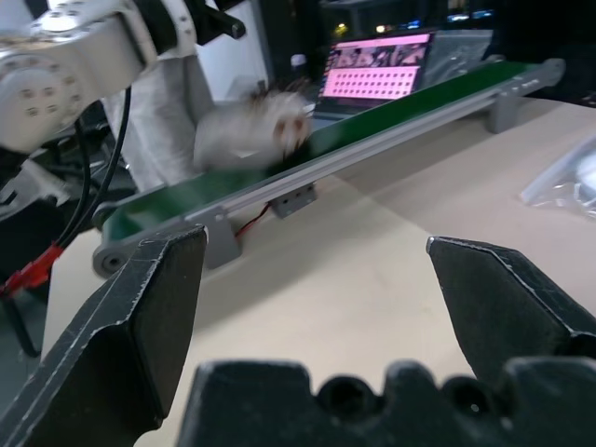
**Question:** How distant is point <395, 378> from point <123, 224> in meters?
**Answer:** Just about 0.380 meters.

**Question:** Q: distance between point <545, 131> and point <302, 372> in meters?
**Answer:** They're about 0.561 meters apart.

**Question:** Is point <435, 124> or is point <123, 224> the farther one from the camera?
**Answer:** Point <435, 124> is further away.

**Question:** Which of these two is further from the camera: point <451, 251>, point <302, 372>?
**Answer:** Point <451, 251> lies farther out.

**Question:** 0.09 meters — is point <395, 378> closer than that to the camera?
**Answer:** Yes.

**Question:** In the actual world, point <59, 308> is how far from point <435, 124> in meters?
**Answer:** Looks like 0.502 meters.

